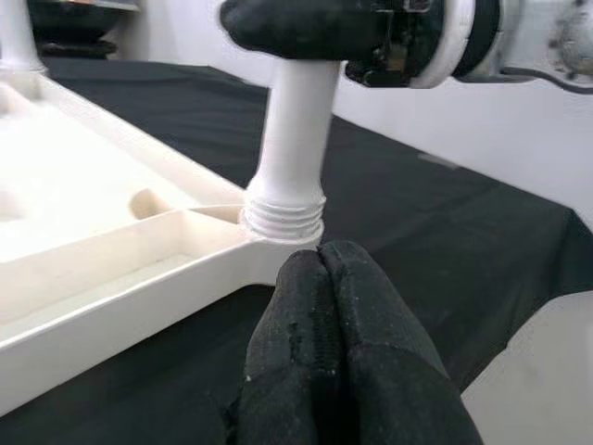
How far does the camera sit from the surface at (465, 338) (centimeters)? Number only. 27.2
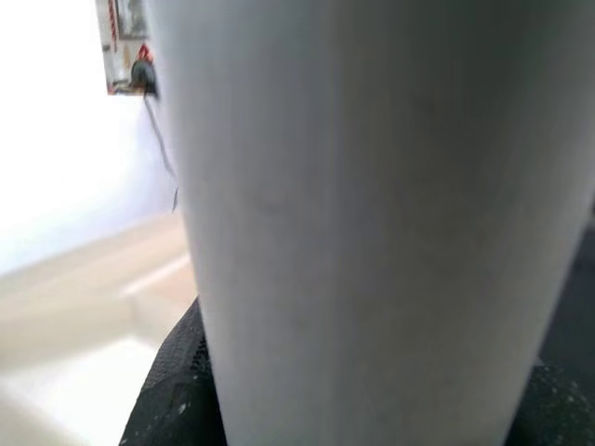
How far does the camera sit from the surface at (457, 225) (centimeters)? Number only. 4.4
